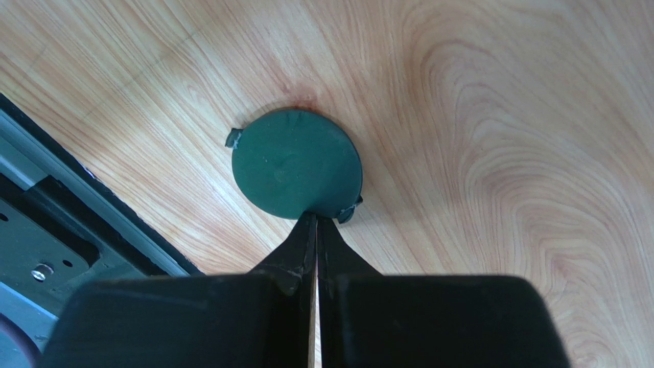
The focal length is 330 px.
(1) Give the along-axis distance from the fingertip plane to the metal rail seen at (46,230). Answer in centimetres.
Solution: Approx. 1.2cm.
(2) tcp to the round dark green compact seen at (295,161) along the approach axis, how far
Answer in centimetres.
Solution: Approx. 0.6cm.
(3) gripper has to go left to reach the metal rail seen at (46,230)? True or false?
Solution: true
(4) lateral delta fingertips to the round dark green compact seen at (295,161)
Answer in centimetres.
Solution: Approximately 1.0cm to the left.
